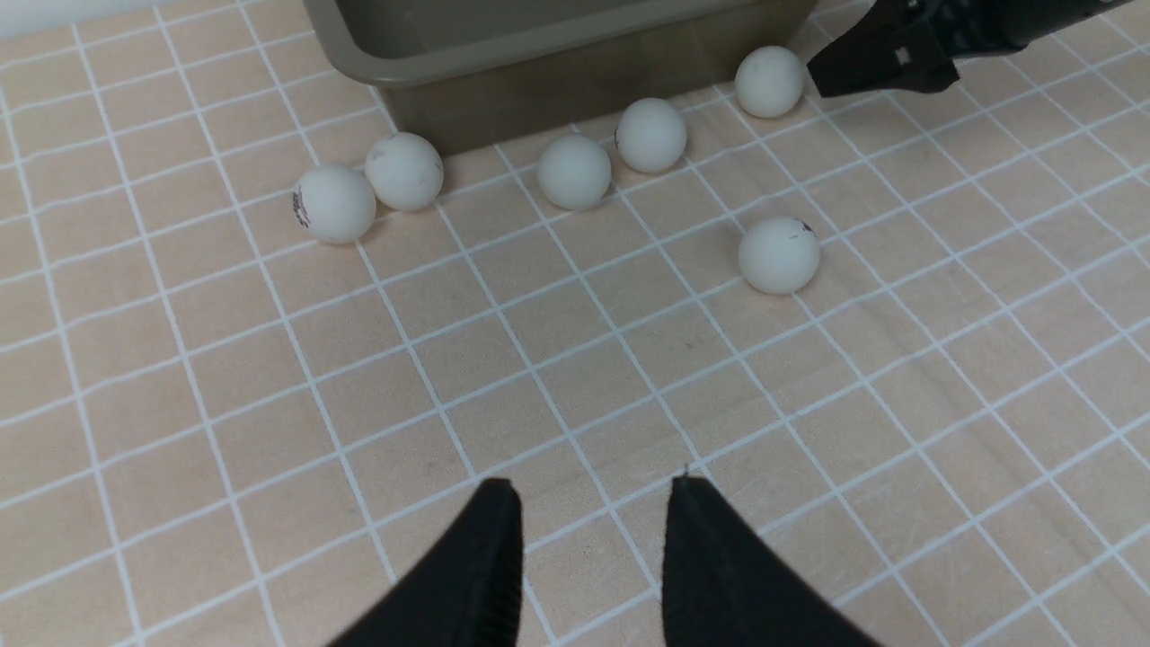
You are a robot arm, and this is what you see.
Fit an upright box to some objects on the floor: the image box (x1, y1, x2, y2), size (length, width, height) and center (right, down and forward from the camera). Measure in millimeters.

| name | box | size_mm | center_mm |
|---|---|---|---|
| white ball | [738, 217, 820, 295] | [38, 29, 38] | [101, -30, 412] |
| white ball | [293, 165, 377, 244] | [38, 28, 37] | [-120, -55, 413] |
| white ball | [365, 132, 444, 212] | [38, 27, 39] | [-88, -74, 426] |
| white ball | [536, 133, 612, 211] | [36, 27, 37] | [-1, -76, 435] |
| white ball | [615, 98, 687, 173] | [36, 29, 37] | [42, -99, 451] |

